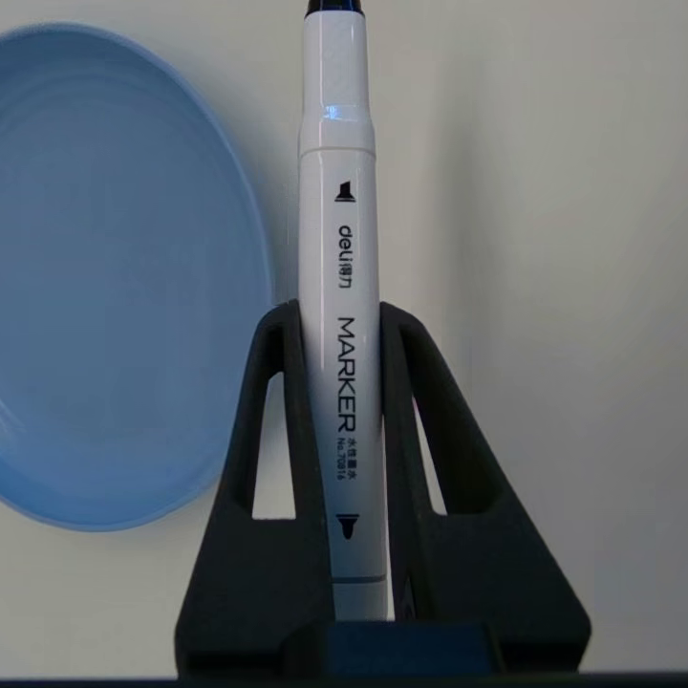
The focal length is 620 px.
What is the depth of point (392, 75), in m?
0.211
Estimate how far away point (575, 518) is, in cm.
20.7
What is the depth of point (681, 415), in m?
0.189
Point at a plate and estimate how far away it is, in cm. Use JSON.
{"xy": [78, 266], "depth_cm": 27.4}
